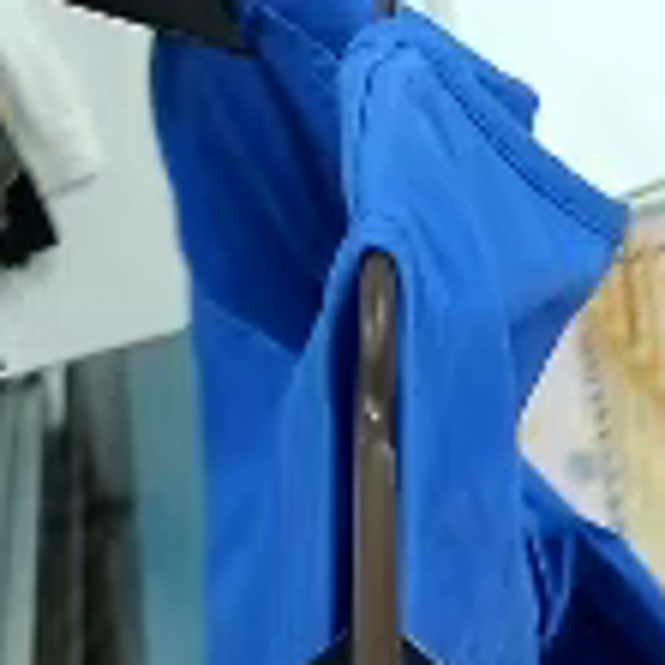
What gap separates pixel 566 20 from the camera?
1.214 m

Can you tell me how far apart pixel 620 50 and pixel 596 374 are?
375 mm

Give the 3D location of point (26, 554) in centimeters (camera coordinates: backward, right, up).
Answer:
(-90.6, -20.3, -14.7)

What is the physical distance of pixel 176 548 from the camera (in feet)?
2.893

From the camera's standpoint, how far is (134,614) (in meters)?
0.822

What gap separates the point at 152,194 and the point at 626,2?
0.438 m

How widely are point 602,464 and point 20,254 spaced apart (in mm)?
553

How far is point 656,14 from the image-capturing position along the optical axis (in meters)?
1.234

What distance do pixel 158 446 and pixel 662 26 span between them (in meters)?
0.587

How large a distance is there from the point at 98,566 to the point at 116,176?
421mm

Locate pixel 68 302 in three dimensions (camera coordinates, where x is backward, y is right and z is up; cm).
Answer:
(-120.9, -22.8, 2.5)

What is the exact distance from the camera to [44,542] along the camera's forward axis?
0.918 m

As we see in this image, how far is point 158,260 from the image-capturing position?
1217 millimetres

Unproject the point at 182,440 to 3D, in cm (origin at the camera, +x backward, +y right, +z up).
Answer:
(-101.5, -11.0, -7.9)

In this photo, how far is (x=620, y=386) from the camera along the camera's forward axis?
0.965 m

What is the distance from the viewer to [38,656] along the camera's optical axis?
0.802 meters

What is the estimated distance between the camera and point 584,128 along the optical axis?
124.9 centimetres
